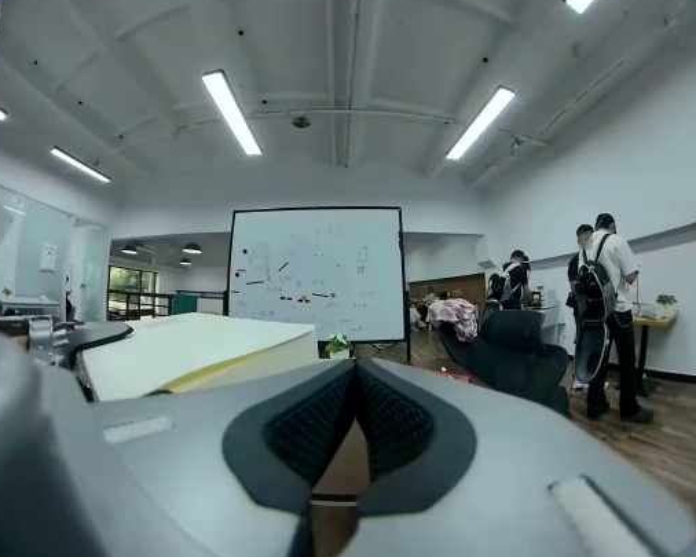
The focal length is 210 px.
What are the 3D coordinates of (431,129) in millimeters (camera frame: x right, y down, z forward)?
(1289, -2293, 2623)

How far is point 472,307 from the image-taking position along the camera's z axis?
1.26 meters

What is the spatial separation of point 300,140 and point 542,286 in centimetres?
456.2

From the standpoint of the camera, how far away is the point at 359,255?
136.9cm

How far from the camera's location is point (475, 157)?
10.006ft

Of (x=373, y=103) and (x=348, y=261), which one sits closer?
(x=348, y=261)

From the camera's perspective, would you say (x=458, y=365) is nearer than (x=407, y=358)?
Yes

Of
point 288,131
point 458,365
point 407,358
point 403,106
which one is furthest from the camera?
point 288,131

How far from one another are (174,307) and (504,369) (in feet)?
14.61

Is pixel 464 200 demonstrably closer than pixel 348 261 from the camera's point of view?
No

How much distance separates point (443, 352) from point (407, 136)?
373.7 centimetres

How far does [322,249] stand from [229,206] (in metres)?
2.98

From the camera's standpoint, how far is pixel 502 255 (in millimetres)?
3317

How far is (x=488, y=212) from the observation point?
11.788 ft

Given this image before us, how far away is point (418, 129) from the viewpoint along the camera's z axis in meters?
2.67

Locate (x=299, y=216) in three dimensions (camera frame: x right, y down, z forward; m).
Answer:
(-0.342, -0.428, 1.389)

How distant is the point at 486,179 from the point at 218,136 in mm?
5078

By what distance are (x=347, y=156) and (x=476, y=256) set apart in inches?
130.02

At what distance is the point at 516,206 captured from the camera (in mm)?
2844

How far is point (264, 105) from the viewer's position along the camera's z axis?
2268mm

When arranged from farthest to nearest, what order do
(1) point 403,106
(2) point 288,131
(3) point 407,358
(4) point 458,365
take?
1. (2) point 288,131
2. (1) point 403,106
3. (3) point 407,358
4. (4) point 458,365

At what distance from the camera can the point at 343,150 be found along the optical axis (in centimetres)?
311.7

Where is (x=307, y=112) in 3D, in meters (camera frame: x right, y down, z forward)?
(-0.448, -1.749, 1.795)
